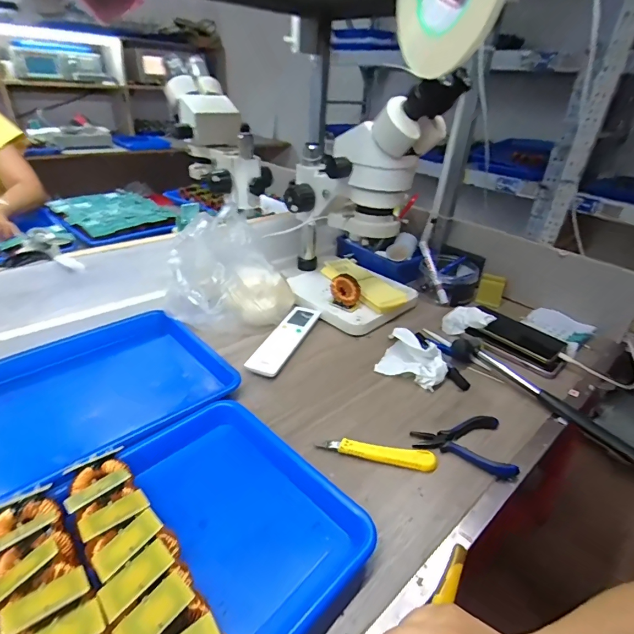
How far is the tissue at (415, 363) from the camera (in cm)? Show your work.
Edges: (386, 349), (445, 378)
True span across the line of sight ≈ 10.2 cm
Apparent span = √((445 - 386)² + (378 - 349)²) = 66 px
Focal length ≈ 390 px
Distance = focal length × true span / apparent span = 390 × 10.2 / 66 = 60.3 cm
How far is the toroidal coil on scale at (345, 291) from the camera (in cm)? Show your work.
Edges: (346, 273), (346, 308)
True span across the line of sight ≈ 6.2 cm
Apparent span = 308 - 273 = 35 px
Distance = focal length × true span / apparent span = 390 × 6.2 / 35 = 69.1 cm
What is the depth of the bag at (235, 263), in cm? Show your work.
Edges: (165, 298), (294, 298)
True span across the line of sight ≈ 21.1 cm
Apparent span = 294 - 165 = 129 px
Distance = focal length × true span / apparent span = 390 × 21.1 / 129 = 63.8 cm
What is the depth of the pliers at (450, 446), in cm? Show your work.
Edges: (410, 432), (519, 473)
True span across the line of sight ≈ 14.3 cm
Apparent span = √((519 - 410)² + (473 - 432)²) = 116 px
Distance = focal length × true span / apparent span = 390 × 14.3 / 116 = 48.1 cm
